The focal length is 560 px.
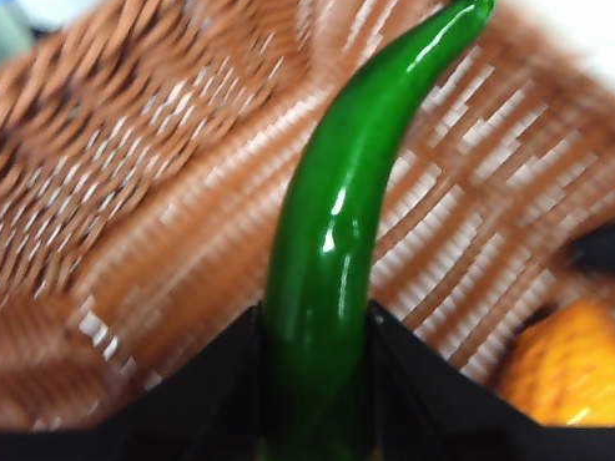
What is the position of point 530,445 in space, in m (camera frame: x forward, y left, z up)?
(0.056, -0.022, -0.021)

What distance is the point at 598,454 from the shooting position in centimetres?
5.5

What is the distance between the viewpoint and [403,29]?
9.24 inches

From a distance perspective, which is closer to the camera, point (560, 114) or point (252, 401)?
point (252, 401)

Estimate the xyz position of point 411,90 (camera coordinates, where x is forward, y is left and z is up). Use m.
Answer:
(0.123, -0.023, 0.031)

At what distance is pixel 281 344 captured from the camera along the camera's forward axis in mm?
109

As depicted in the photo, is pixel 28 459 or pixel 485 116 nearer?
pixel 28 459

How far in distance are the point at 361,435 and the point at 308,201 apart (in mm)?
46

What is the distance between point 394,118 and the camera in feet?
0.39

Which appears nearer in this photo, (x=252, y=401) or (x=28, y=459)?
(x=28, y=459)

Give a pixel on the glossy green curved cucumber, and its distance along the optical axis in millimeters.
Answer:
[346, 219], 109 millimeters

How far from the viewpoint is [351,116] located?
0.383 feet

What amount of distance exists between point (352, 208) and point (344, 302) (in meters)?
0.02

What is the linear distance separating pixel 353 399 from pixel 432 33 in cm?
8.3

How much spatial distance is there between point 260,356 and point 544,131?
0.543 feet

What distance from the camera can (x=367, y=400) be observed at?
114mm

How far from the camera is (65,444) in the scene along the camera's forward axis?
5.8 centimetres

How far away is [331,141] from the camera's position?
11.5cm
